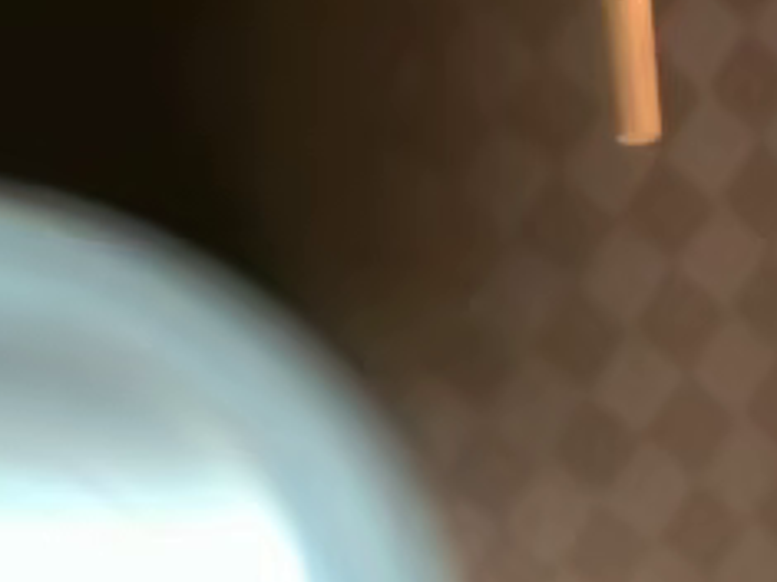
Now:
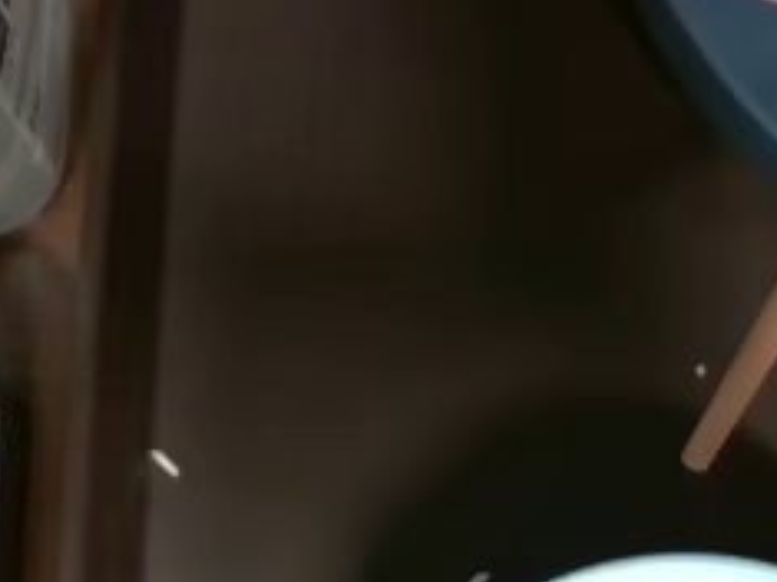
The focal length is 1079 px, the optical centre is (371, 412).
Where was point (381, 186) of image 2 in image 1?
out of view
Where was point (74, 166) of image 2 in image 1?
out of view
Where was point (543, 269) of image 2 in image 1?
out of view
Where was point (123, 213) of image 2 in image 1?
out of view
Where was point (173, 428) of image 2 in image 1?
out of view
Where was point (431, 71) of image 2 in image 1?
out of view
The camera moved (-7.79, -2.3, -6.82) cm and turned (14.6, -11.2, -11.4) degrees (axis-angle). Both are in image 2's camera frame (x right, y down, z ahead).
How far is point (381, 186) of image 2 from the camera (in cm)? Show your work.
In image 1: out of view, so can't triangulate
Depth ≈ 23.2 cm
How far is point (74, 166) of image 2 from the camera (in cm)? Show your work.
In image 1: out of view, so can't triangulate
Depth ≈ 22.8 cm
